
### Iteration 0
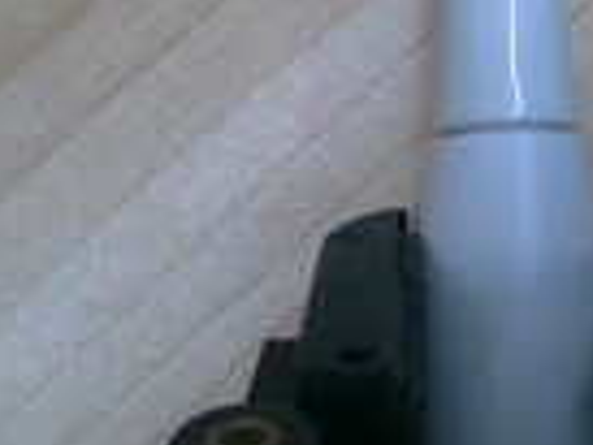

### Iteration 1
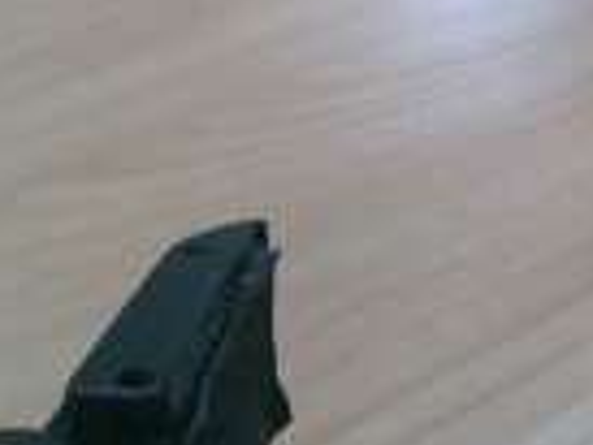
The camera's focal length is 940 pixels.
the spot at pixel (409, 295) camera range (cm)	21
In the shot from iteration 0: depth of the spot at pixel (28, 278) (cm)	12
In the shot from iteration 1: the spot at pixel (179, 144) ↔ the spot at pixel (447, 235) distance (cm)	8
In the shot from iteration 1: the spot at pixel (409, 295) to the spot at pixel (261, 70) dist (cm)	9
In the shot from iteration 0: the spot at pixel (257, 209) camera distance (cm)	11
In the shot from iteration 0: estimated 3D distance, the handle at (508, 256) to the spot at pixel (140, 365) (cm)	5
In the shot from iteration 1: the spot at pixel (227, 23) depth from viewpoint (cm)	29
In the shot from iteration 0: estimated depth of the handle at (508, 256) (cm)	9
